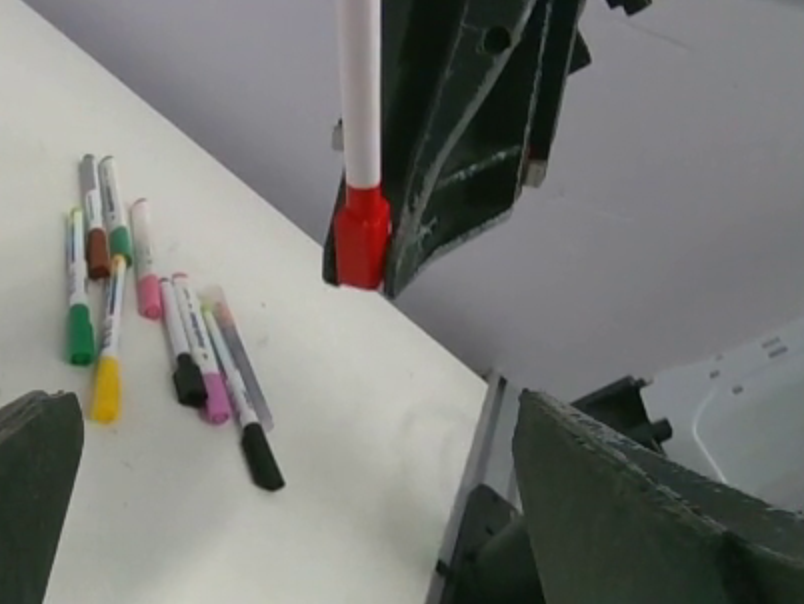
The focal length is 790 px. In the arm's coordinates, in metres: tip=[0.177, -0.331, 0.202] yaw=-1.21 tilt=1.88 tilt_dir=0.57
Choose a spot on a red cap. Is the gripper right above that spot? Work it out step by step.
Red cap: at (363, 223)
Spot straight below the gripper: below the picture
Gap right in the picture ≈ 0.010 m
Gap up in the picture ≈ 0.074 m
Picture right, in the arm's axes = (cos(yaw), sin(yaw)) = (cos(-1.21), sin(-1.21)) = (0.353, -0.936)
Picture up, in the arm's axes = (-sin(yaw), cos(yaw)) = (0.936, 0.353)
Move = gap right * picture right + gap up * picture up = 0.010 * (0.353, -0.936) + 0.074 * (0.936, 0.353) = (0.073, 0.017) m
Goal = tip + move = (0.177, -0.331) + (0.073, 0.017) = (0.250, -0.314) m
Length of the move = sqrt(0.073^2 + 0.017^2) = 0.075 m
Lined up (within 0.02 m)? 0.075 >= 0.02, so no
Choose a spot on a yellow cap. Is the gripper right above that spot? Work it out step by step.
Yellow cap: at (105, 409)
Spot straight below the gripper: below the picture
Gap right in the picture ≈ -0.004 m
Gap up in the picture ≈ 0.191 m
Picture right, in the arm's axes = (cos(yaw), sin(yaw)) = (cos(-1.21), sin(-1.21)) = (0.353, -0.936)
Picture up, in the arm's axes = (-sin(yaw), cos(yaw)) = (0.936, 0.353)
Move = gap right * picture right + gap up * picture up = -0.004 * (0.353, -0.936) + 0.191 * (0.936, 0.353) = (0.177, 0.071) m
Goal = tip + move = (0.177, -0.331) + (0.177, 0.071) = (0.354, -0.260) m
Length of the move = sqrt(0.177^2 + 0.071^2) = 0.191 m
Lined up (within 0.02 m)? 0.191 >= 0.02, so no
